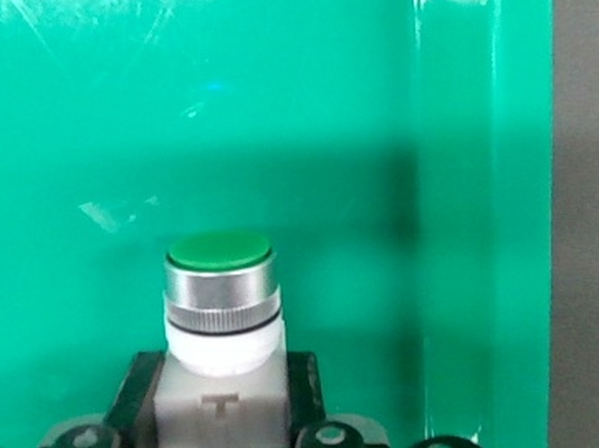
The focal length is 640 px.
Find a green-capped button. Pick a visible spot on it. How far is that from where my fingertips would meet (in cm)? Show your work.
Where the fingertips would meet: pixel (226, 417), depth ≈ 16.4 cm
Green-capped button: pixel (212, 252), depth ≈ 14.7 cm
Forward = object depth − fingertip depth = 14.7 − 16.4 = -1.7 cm
Right of the fingertips ≈ -0.2 cm
Down from the fingertips ≈ -4.5 cm
Total distance = √(forward² + right² + down²) = √((-1.7)² + (-0.2)² + (-4.5)²) = 4.8 cm
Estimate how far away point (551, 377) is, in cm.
19.1
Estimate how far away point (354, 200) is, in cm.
17.7
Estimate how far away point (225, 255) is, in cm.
14.5
